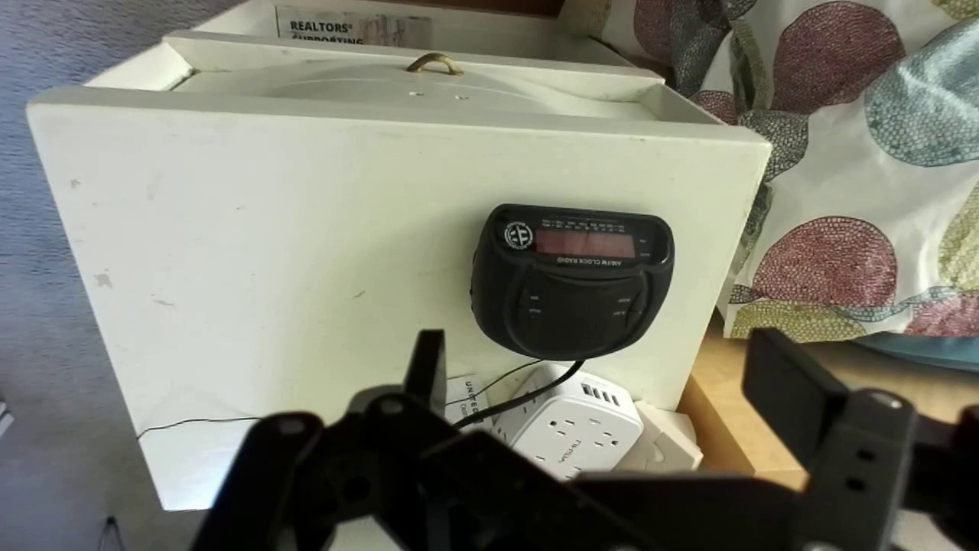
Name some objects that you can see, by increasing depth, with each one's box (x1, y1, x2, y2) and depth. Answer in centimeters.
- black clock radio: [470, 204, 675, 360], 35.7 cm
- white power strip: [493, 364, 642, 480], 44.4 cm
- patterned bedding: [561, 0, 979, 342], 47.1 cm

